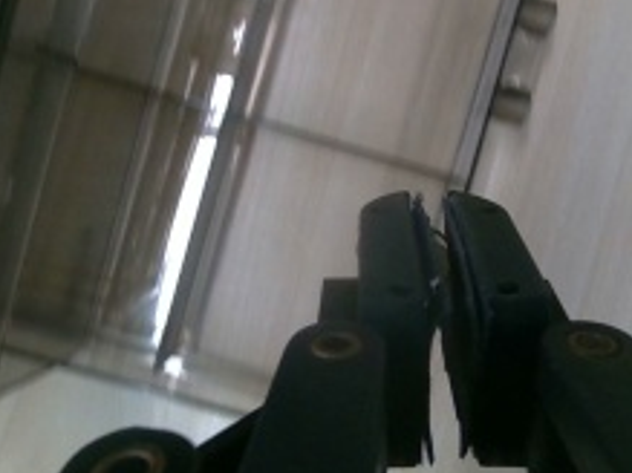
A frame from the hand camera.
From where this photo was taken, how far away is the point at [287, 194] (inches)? 7.3 in
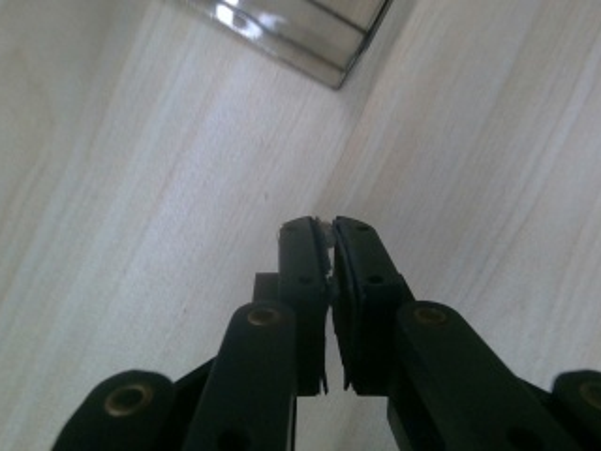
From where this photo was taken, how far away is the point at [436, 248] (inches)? 5.4 in
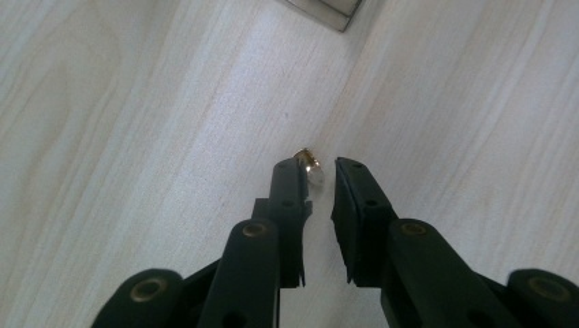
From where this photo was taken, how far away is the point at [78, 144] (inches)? 4.7 in
